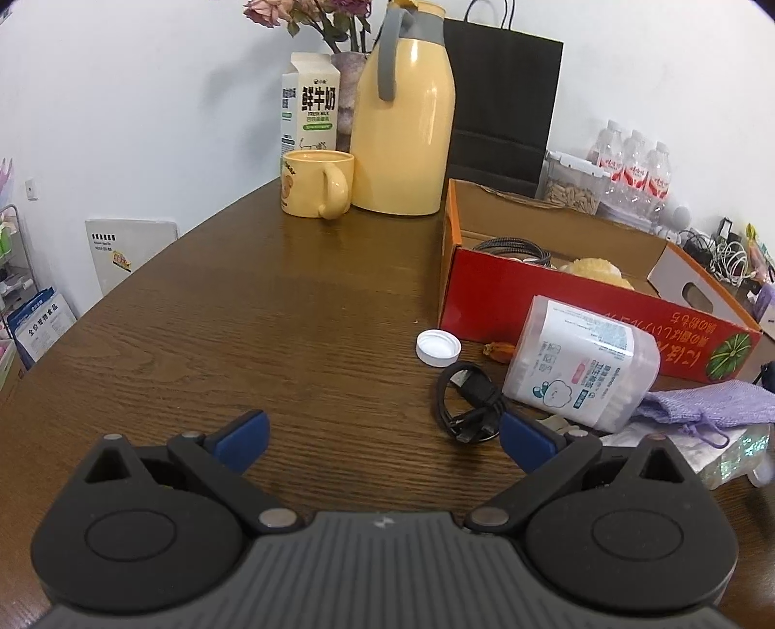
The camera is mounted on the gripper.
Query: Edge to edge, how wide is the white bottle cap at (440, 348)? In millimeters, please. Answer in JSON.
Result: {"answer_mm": 30}
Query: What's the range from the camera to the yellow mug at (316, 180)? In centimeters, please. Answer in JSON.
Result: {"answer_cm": 41.3}
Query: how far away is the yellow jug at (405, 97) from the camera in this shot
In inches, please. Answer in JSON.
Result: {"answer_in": 15.4}
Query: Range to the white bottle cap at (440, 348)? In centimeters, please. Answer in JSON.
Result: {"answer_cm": 24.0}
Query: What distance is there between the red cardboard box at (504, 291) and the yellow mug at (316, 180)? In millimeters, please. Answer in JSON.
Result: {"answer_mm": 289}
